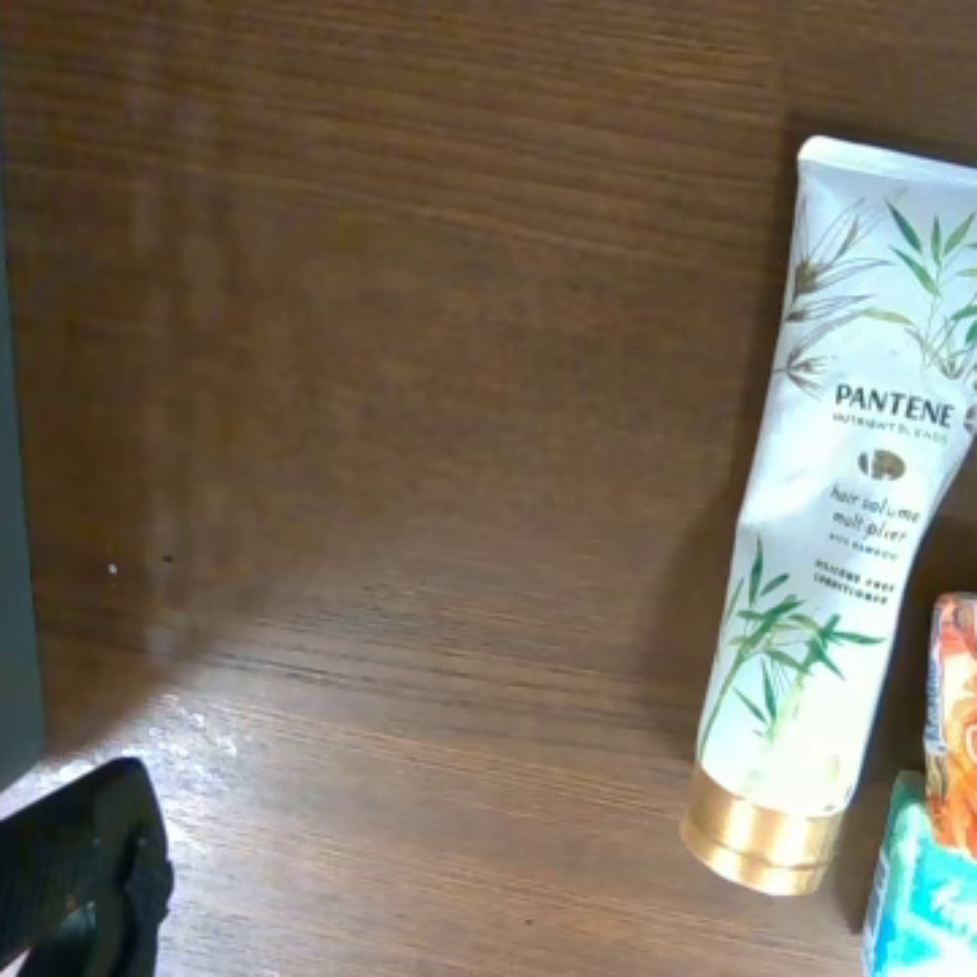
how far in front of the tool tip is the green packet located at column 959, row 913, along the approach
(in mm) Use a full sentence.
The gripper's remaining advance to be level with the green packet located at column 959, row 913 is 116 mm.
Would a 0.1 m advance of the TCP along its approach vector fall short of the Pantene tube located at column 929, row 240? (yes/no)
yes
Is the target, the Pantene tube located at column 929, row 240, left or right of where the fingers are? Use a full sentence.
To grasp the Pantene tube located at column 929, row 240, the jaws have to slide right.
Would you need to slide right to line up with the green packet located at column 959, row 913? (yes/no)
yes
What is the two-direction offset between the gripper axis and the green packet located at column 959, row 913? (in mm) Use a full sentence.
To line the gripper up with the green packet located at column 959, row 913 in its own frame, it should move 112 mm right and 166 mm down.
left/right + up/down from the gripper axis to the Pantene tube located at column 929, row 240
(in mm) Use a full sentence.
The in-plane displacement from the gripper axis to the Pantene tube located at column 929, row 240 amounts to 87 mm right and 29 mm up.
